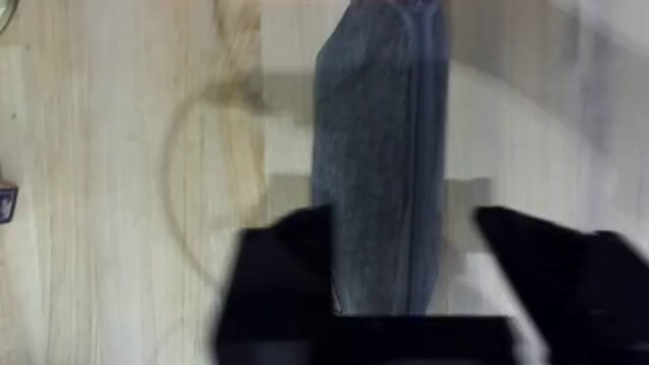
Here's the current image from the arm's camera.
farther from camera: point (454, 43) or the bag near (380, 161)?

Point (454, 43), it's more distant.

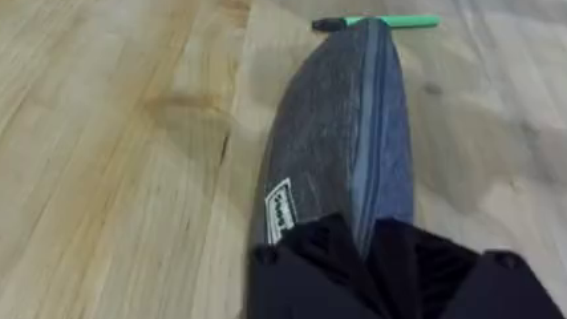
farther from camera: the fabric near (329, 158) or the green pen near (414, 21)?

The green pen, it's more distant.

